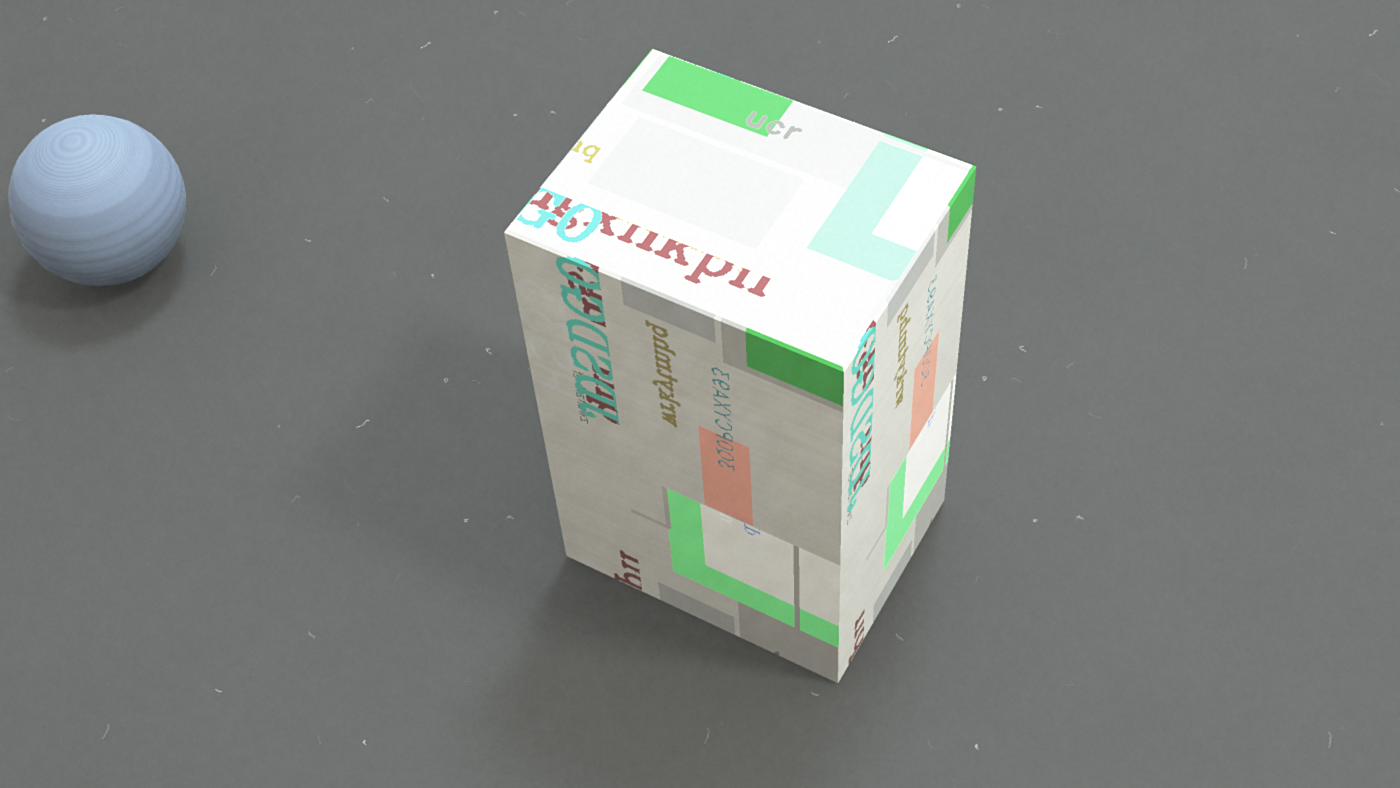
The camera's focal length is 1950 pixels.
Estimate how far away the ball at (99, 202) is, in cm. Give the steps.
Real size ≈ 5.5 cm
Opposite edges: (35, 138), (159, 262)
Apparent size = √((159 - 35)² + (262 - 138)²) = 175 px
Distance = focal length · real size / apparent size = 1950 · 5.5 / 175 = 61.3 cm
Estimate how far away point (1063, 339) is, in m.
0.633
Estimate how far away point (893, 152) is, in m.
0.482
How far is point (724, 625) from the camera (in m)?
0.572
